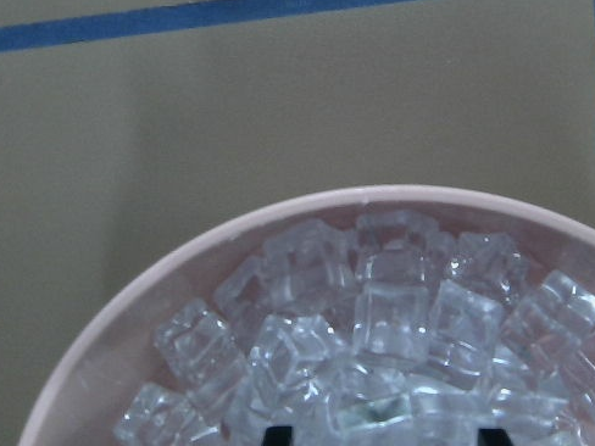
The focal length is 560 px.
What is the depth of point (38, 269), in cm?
23.4
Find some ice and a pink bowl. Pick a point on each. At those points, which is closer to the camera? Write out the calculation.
Ice: pixel (390, 312), depth ~ 17.5 cm
Pink bowl: pixel (89, 390), depth ~ 15.3 cm
Depths: 15.3 < 17.5
Closer: pink bowl
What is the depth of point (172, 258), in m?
0.13
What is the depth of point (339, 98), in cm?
22.7
